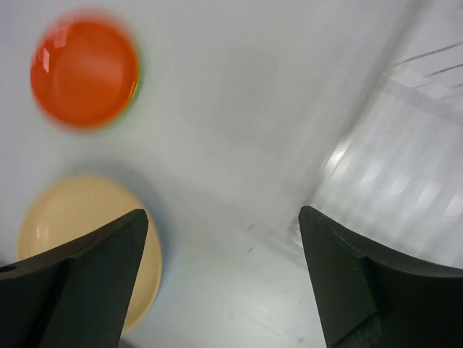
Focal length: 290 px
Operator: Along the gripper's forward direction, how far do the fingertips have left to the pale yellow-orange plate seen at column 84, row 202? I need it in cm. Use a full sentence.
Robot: Counting only the direction the gripper points, the pale yellow-orange plate seen at column 84, row 202 is ahead of the jaw tips by 14.2 centimeters.
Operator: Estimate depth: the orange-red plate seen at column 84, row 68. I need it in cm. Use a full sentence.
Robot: The orange-red plate seen at column 84, row 68 appears at a camera distance of 40.0 centimeters.
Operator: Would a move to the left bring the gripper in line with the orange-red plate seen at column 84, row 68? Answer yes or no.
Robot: yes
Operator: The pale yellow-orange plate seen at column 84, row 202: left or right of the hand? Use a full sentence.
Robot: Relative to the gripper, the pale yellow-orange plate seen at column 84, row 202 is on the left.
